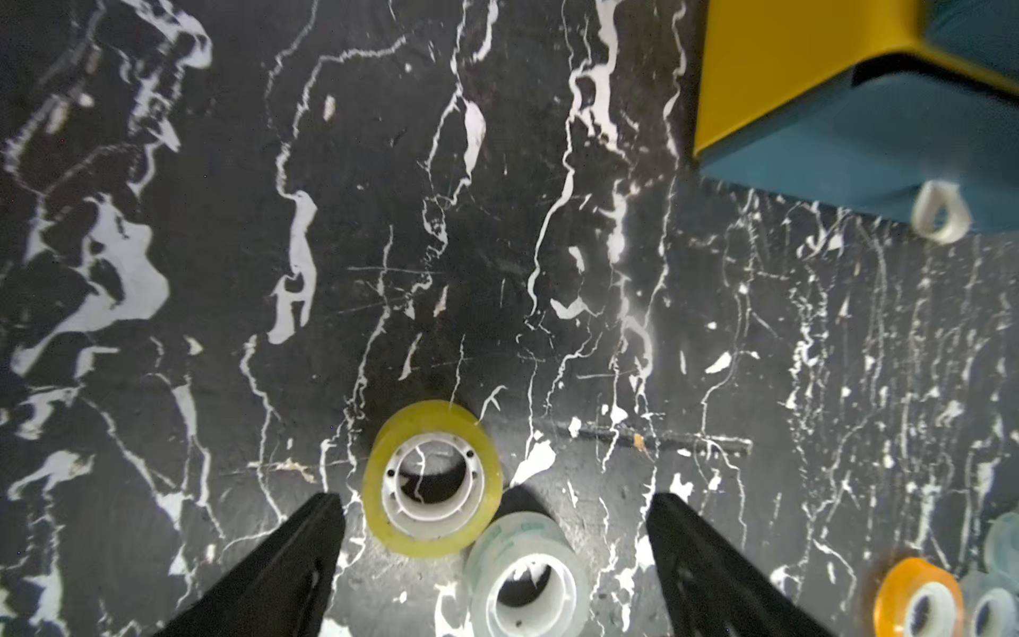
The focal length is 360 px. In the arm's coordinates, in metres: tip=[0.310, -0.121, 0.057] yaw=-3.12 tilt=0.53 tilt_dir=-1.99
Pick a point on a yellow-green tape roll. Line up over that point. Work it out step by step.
Yellow-green tape roll: at (430, 420)
Where the gripper would land: (477, 463)
Gap right in the image: about -0.016 m
Gap up in the image: about 0.015 m
Image right, in the arm's axes = (cos(yaw), sin(yaw)) = (cos(-3.12), sin(-3.12)) = (-1.000, -0.022)
Image up, in the arm's axes = (-sin(yaw), cos(yaw)) = (0.022, -1.000)
Move = gap right * image right + gap up * image up = -0.016 * (-1.000, -0.022) + 0.015 * (0.022, -1.000) = (0.016, -0.015) m
Target = tip + move = (0.310, -0.121) + (0.016, -0.015) = (0.326, -0.136) m
Distance to move = sqrt(0.016^2 + (-0.015)^2) = 0.022 m
Already lined up (within 0.02 m)? 0.022 >= 0.02, so no
